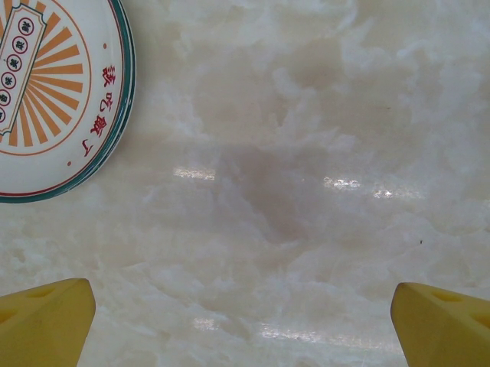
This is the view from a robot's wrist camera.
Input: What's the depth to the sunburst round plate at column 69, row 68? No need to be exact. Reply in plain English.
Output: The sunburst round plate lies at roughly 0.22 m from the camera.
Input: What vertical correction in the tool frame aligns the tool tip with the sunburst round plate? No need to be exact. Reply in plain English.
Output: On the wrist cam picture, the sunburst round plate is away from where the fingers aim, vertically, by 0.05 m up.
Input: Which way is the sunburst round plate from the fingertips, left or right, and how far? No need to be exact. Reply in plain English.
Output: Seen from the wrist camera, the sunburst round plate is offset from the fingertips by 0.13 m left.
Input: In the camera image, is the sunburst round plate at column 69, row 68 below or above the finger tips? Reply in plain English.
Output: The sunburst round plate at column 69, row 68 appears above the finger tips in the camera image.
